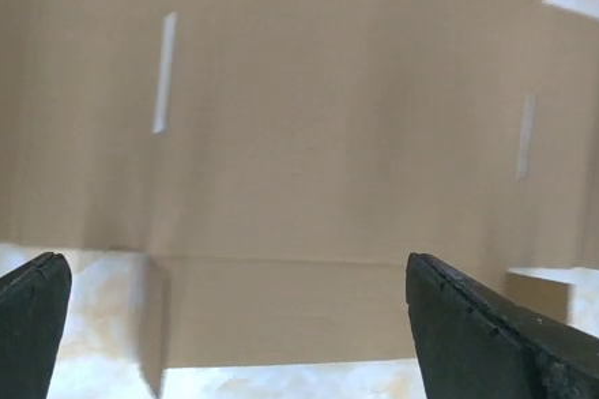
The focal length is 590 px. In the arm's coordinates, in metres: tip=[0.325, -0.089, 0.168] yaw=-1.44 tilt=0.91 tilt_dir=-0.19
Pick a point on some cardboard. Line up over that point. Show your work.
Cardboard: at (400, 112)
Spot straight below the gripper: (118, 224)
Gap right in the picture ≈ 0.170 m
Gap up in the picture ≈ 0.063 m
Picture right, in the arm's axes = (cos(yaw), sin(yaw)) = (cos(-1.44), sin(-1.44)) = (0.130, -0.991)
Picture up, in the arm's axes = (-sin(yaw), cos(yaw)) = (0.991, 0.130)
Move = gap right × picture right + gap up × picture up = 0.170 × (0.130, -0.991) + 0.063 × (0.991, 0.130) = (0.085, -0.160) m
Target = tip + move = (0.325, -0.089) + (0.085, -0.160) = (0.410, -0.249) m
Distance to move = √(0.085² + (-0.160)²) = 0.181 m
Lined up to begin with (within 0.02 m)? 0.181 ≥ 0.02, so no
